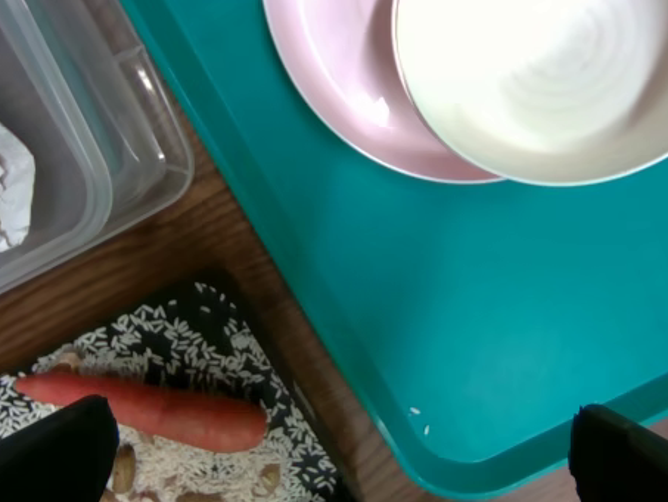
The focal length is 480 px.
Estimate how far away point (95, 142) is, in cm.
22.6
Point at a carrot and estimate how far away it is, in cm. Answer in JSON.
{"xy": [217, 423], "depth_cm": 24.6}
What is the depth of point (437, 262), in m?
0.257
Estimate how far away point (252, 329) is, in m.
0.262
